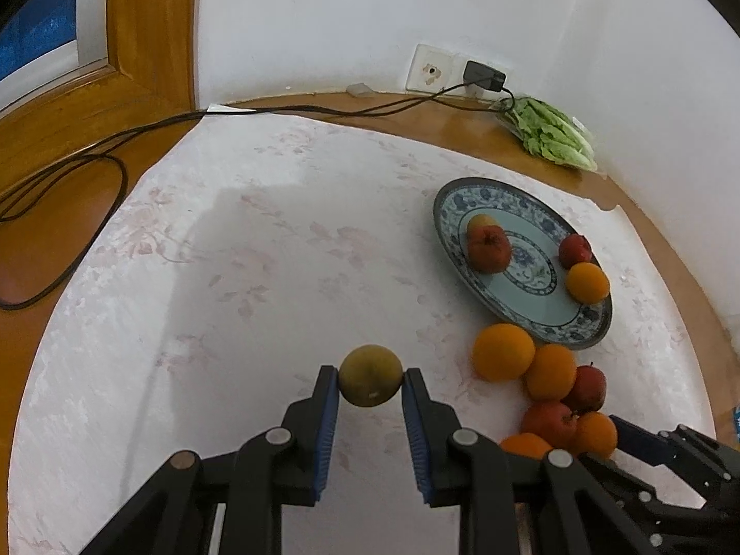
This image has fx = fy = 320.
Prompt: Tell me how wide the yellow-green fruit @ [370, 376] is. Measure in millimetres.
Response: Probably around 23 mm.

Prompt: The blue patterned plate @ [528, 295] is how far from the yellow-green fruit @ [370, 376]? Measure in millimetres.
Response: Roughly 157 mm in a straight line.

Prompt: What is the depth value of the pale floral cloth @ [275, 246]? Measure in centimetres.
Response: 19 cm from the camera.

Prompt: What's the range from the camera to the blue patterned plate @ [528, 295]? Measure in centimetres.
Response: 21 cm.

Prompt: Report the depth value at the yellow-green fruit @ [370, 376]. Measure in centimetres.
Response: Roughly 11 cm from the viewpoint.

